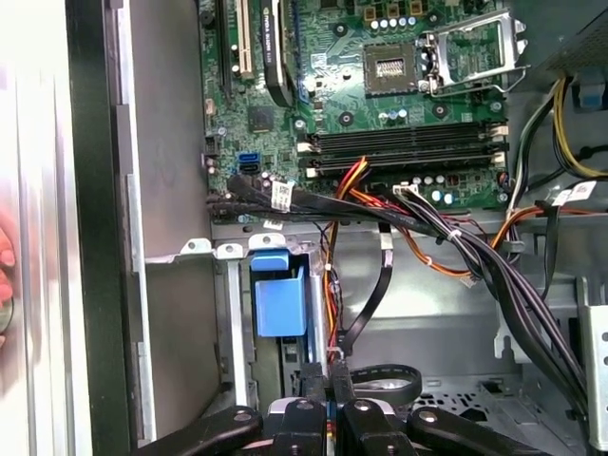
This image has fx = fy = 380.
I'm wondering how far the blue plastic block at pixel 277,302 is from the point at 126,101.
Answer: Just about 11 cm.
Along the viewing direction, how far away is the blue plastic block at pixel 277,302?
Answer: About 17 cm from the camera.
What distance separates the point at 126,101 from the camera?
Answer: 17 cm.
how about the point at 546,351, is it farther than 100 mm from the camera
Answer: Yes
